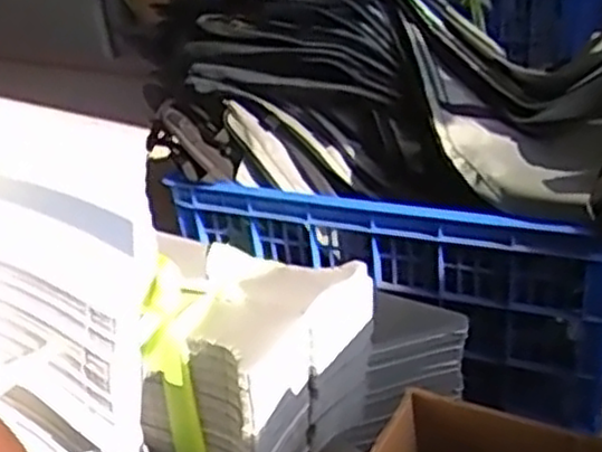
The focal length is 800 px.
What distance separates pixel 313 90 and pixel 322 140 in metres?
0.09

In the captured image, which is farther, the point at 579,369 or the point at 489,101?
the point at 489,101

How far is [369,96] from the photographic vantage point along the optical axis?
1457mm

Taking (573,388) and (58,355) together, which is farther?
(573,388)

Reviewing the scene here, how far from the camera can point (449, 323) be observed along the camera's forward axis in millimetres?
1196

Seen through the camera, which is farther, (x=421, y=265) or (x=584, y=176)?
(x=421, y=265)

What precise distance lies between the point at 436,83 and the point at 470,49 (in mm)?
83

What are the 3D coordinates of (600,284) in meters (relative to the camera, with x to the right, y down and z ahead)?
(0.472, 0.093, 1.255)

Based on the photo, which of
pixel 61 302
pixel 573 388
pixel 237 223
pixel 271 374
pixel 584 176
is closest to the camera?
pixel 61 302

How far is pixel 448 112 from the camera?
1389 mm

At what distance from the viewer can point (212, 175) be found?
56.92 inches

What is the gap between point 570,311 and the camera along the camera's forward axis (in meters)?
1.30

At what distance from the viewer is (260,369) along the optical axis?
87.3 centimetres

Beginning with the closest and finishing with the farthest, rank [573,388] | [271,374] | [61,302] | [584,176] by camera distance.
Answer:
[61,302] → [271,374] → [584,176] → [573,388]

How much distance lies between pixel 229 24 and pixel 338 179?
0.33 metres

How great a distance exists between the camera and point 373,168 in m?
1.48

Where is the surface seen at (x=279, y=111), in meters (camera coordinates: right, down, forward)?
(-0.039, -0.209, 1.505)

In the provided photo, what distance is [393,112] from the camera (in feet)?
4.73

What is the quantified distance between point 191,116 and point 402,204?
45.4 cm

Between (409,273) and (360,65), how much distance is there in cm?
38.4

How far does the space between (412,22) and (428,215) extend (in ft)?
1.34

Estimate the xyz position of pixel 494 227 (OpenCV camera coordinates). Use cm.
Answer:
(30.7, 0.4, 127.6)

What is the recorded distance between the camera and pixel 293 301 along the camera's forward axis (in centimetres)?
90.4
